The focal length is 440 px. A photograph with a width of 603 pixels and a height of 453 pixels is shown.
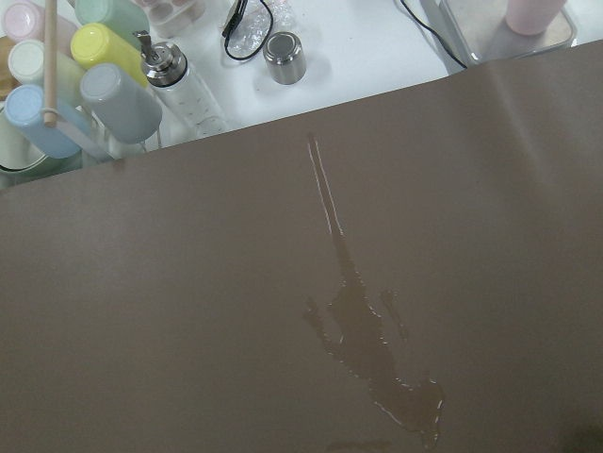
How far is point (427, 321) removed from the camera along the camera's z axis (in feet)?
1.43

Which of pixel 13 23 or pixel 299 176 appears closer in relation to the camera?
pixel 299 176

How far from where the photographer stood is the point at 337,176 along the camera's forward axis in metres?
0.49

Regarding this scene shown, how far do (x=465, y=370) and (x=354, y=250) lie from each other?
0.16 metres

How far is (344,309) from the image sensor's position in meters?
0.45

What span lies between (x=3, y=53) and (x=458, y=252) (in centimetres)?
81.7

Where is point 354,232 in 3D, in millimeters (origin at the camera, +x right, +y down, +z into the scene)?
(57, 4, 472)

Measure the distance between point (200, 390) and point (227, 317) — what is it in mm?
77

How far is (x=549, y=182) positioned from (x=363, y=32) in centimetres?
36.7

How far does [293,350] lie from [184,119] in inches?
12.83

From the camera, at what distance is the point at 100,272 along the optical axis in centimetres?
50.7

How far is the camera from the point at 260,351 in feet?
1.48

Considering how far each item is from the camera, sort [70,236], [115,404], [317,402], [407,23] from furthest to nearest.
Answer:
[407,23] > [70,236] > [115,404] > [317,402]

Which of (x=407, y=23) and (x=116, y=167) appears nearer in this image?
(x=116, y=167)

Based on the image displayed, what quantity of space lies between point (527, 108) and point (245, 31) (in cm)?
43.9

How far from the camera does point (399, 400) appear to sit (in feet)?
1.37

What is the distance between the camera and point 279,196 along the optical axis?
498 millimetres

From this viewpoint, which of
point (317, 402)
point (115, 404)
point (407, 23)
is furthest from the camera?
point (407, 23)

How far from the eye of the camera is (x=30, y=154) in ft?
2.24

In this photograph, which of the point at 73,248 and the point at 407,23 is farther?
the point at 407,23

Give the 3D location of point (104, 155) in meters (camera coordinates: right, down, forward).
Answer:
(-0.265, -0.099, 0.588)

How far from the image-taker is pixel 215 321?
46.9 cm

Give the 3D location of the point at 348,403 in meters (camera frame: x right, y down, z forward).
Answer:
(0.045, 0.169, 0.424)
